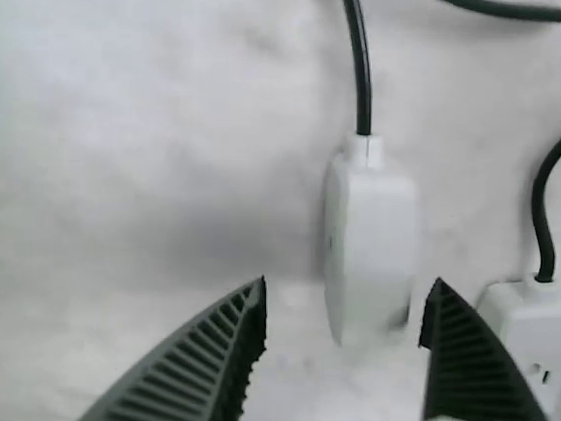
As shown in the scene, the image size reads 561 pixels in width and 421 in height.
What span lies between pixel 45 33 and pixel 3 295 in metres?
0.092

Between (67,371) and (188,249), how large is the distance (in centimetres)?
7.8

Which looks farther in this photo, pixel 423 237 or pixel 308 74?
pixel 423 237

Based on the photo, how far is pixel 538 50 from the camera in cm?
11.5

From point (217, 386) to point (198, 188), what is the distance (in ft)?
0.205

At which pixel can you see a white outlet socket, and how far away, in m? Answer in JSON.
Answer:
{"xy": [533, 335], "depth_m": 0.148}

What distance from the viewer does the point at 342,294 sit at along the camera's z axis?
0.119 metres

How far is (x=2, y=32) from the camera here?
110 millimetres

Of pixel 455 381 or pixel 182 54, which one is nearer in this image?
pixel 455 381

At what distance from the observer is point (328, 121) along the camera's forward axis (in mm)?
124

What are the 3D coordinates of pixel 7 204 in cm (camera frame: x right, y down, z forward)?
(-8.0, -0.2, 13.6)

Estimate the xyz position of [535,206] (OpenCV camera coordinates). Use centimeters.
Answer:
(7.9, -0.1, 13.8)

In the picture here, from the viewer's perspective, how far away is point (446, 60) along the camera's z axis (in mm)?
116

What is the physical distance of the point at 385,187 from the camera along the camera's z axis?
0.110 metres

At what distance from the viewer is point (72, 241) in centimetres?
14.4

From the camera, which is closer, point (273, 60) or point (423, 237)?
point (273, 60)

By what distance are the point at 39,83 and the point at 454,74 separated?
0.350ft

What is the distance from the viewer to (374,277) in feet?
0.382
